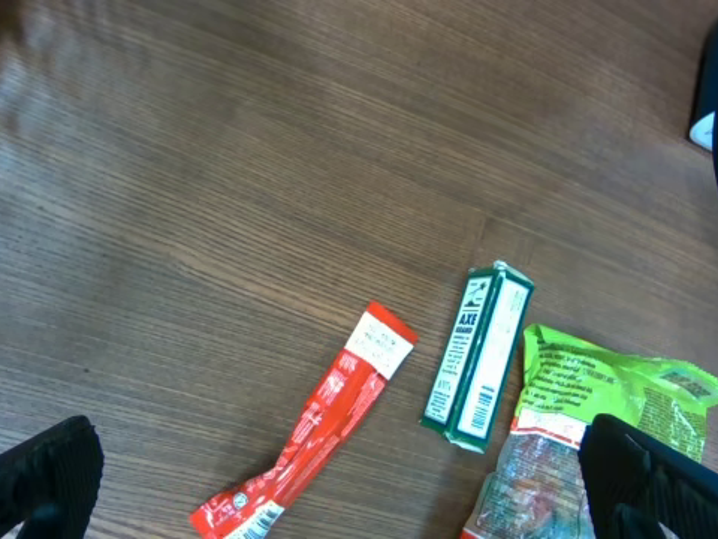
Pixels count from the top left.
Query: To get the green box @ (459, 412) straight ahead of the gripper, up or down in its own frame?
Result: In the gripper frame, the vertical direction toward the green box @ (459, 412) is down.
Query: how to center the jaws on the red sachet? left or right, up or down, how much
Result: The offset is 0.049 m to the left and 0.137 m down.
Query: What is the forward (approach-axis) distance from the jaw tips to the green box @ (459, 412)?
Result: Estimated 0.120 m.
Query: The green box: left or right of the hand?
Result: Should be right.
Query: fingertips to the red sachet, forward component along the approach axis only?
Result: The red sachet is 0.090 m ahead.
